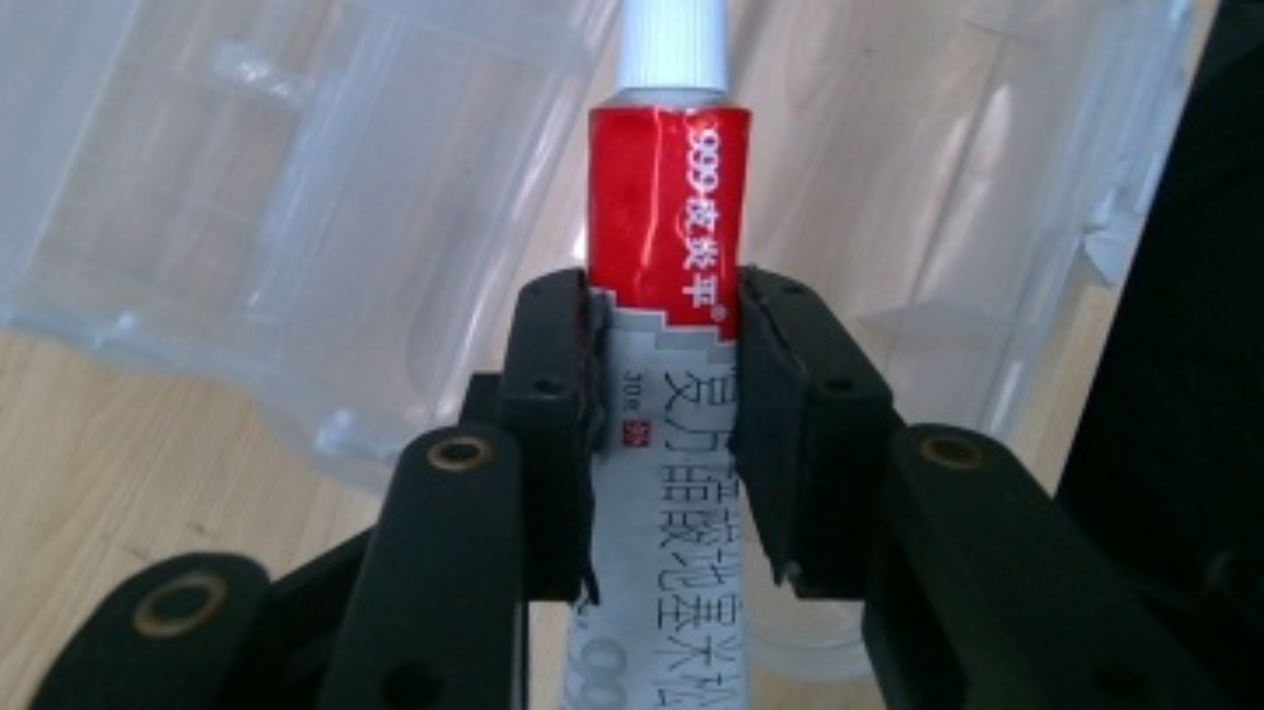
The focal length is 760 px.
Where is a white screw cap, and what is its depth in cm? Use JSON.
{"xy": [670, 57], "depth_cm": 9.4}
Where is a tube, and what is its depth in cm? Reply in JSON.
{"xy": [656, 648], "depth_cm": 9.6}
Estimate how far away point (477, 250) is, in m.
0.30
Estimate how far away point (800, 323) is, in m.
0.09
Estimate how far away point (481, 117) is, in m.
0.31
